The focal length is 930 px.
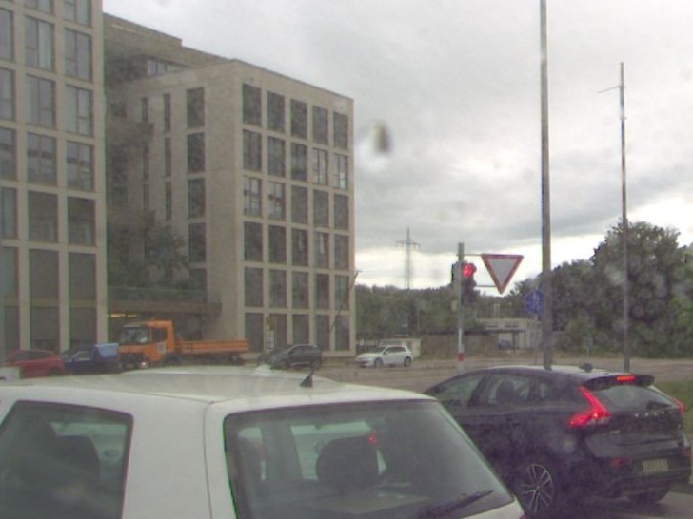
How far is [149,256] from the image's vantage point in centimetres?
8503

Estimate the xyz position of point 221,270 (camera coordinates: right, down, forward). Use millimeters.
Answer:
(-9593, 993, 78719)

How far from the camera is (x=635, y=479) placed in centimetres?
807

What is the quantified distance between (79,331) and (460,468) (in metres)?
65.7

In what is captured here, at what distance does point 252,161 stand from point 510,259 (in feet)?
208

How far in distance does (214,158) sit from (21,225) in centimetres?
1941

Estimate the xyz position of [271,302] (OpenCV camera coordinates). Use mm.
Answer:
(-5819, 3528, 79979)

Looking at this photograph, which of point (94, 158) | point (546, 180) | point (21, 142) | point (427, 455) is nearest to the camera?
point (427, 455)

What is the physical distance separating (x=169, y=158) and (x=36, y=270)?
21563mm

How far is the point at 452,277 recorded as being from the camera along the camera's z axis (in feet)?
59.0

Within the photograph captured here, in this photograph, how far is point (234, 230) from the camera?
7789 centimetres

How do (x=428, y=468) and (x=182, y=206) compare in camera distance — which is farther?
(x=182, y=206)

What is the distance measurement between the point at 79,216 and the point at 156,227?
16557mm

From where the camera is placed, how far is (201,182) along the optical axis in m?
81.0

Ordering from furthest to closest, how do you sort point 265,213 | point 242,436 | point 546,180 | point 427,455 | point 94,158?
1. point 265,213
2. point 94,158
3. point 546,180
4. point 427,455
5. point 242,436

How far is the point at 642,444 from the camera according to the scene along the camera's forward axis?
8214mm

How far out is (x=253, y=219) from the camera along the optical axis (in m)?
78.9

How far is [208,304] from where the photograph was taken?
7726 cm

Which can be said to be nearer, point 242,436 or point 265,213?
point 242,436

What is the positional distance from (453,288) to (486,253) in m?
0.94

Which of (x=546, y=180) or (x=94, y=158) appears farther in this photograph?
(x=94, y=158)

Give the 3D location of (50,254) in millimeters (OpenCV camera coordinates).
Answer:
(-18435, -70, 65578)

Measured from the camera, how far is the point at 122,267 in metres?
75.3
